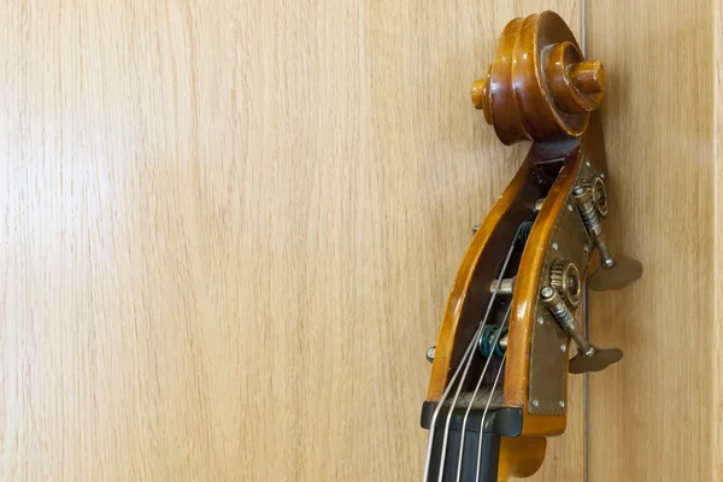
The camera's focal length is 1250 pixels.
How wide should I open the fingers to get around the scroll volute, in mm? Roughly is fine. 87 mm
